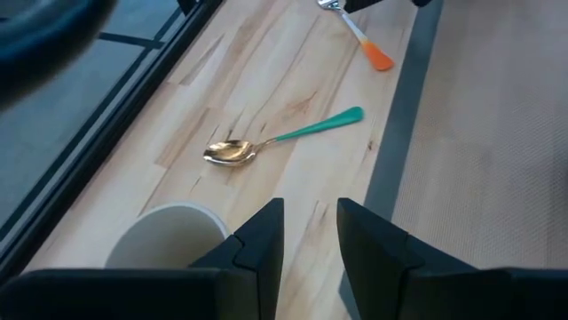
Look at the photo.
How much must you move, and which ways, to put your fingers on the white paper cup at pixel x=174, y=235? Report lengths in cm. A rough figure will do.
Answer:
left: 8 cm, down: 5 cm and forward: 6 cm
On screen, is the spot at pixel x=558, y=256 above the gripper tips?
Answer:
no
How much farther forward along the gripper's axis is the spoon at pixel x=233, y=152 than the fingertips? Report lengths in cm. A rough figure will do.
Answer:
20 cm
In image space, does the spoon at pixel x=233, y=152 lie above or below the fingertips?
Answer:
above
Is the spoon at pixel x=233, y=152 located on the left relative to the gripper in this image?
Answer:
yes
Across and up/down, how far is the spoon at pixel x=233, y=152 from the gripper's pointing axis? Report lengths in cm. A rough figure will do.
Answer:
left: 7 cm and down: 4 cm
